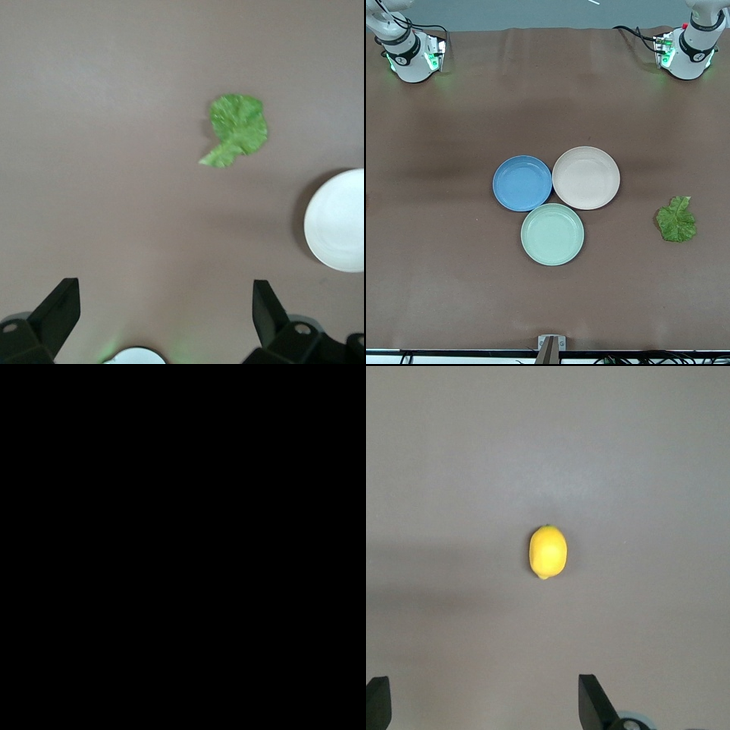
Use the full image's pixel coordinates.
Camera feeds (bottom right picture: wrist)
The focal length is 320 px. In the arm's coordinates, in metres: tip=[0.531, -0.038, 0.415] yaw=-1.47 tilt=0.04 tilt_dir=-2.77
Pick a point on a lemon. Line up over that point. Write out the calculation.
Lemon: at (548, 551)
Spot straight below the gripper: (494, 562)
Offset right in the image ≈ 0.087 m
Offset up in the image ≈ 0.024 m
Image right, in the arm's axes = (cos(yaw), sin(yaw)) = (cos(-1.47), sin(-1.47)) = (0.101, -0.995)
Image up, in the arm's axes = (-sin(yaw), cos(yaw)) = (0.995, 0.101)
Move = offset right × image right + offset up × image up = 0.087 × (0.101, -0.995) + 0.024 × (0.995, 0.101) = (0.033, -0.084) m
New position = tip + move = (0.531, -0.038) + (0.033, -0.084) = (0.564, -0.122) m
Distance to move = √(0.033² + (-0.084)²) = 0.090 m
Already lined up (within 0.02 m)? 0.090 ≥ 0.02, so no
